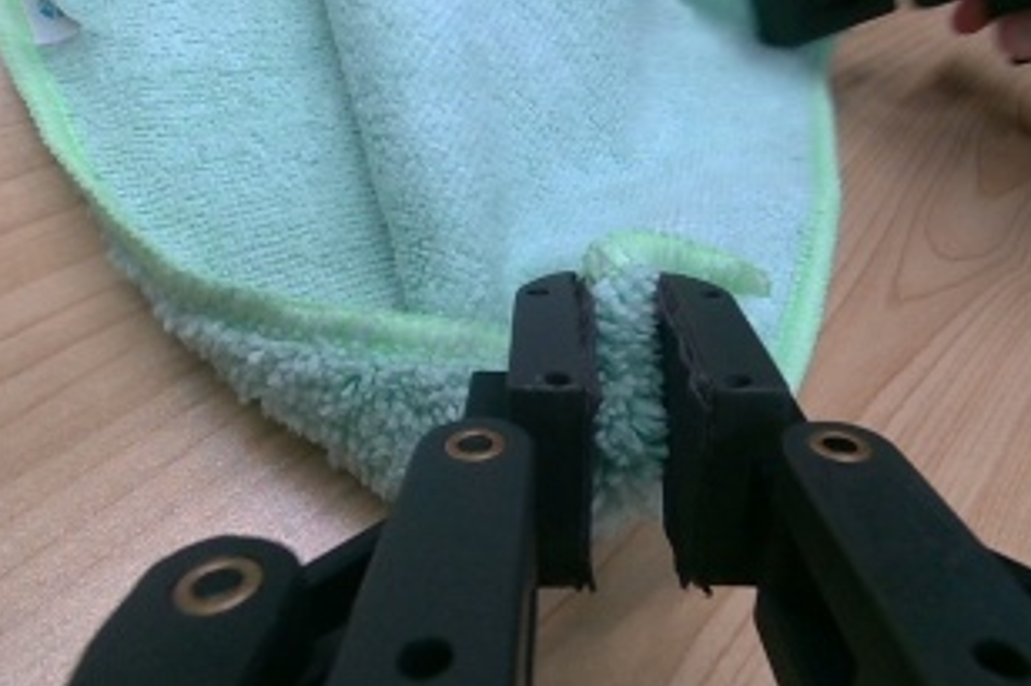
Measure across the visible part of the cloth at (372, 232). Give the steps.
Real span ≈ 15.6 cm
Edge pixels: (105, 232), (835, 232)
Span in pixels = 835 − 105 = 730 px
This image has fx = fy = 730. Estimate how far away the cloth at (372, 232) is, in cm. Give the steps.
Depth = focal length × real span ÷ span in pixels = 730 × 15.6 ÷ 730 = 15.6 cm
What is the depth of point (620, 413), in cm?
10.3
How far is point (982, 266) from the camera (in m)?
0.203
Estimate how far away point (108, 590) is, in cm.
10.0
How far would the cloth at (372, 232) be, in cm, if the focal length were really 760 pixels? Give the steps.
Depth = focal length × real span ÷ span in pixels = 760 × 15.6 ÷ 730 = 16.2 cm
